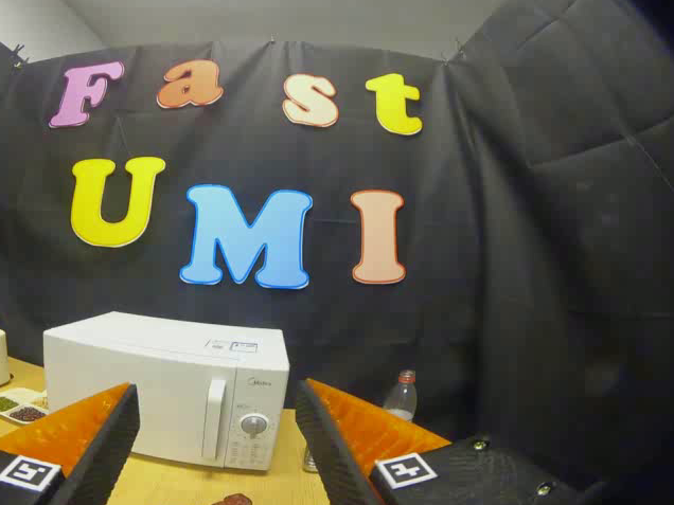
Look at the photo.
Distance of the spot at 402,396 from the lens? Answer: The spot at 402,396 sits 53.0 centimetres from the camera.
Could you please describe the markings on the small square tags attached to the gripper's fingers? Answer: Black-and-white square marker patterns
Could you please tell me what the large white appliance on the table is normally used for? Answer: It is normally used for heating or cooking food.
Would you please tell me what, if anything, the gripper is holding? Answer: The gripper does not appear to be holding anything.
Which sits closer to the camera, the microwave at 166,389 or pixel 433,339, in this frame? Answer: In this photo, of the microwave at 166,389 and pixel 433,339, the one closer to the camera is the microwave at 166,389.
